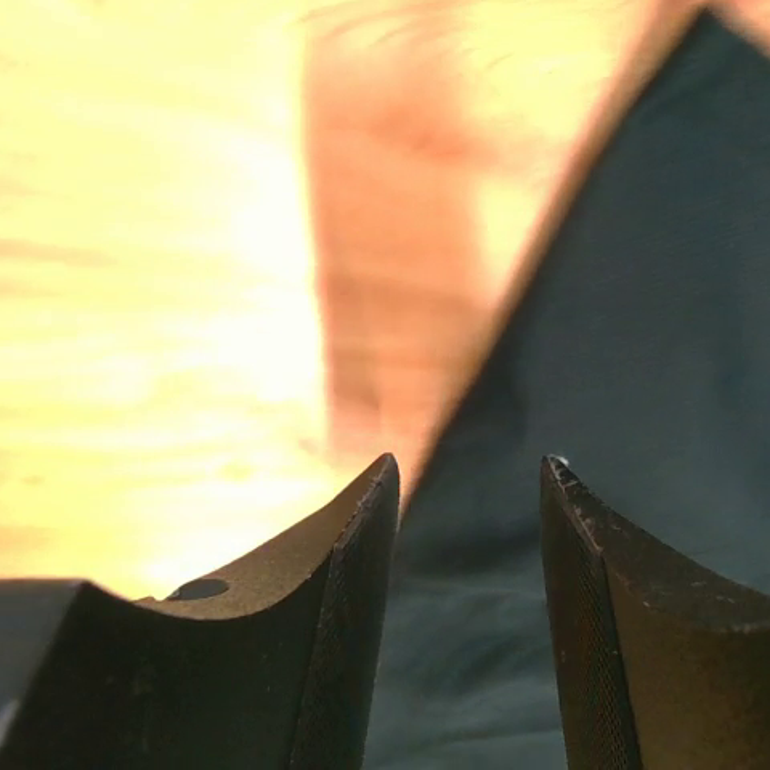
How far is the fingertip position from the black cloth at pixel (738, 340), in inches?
3.0
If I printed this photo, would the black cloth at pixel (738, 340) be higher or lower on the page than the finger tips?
higher
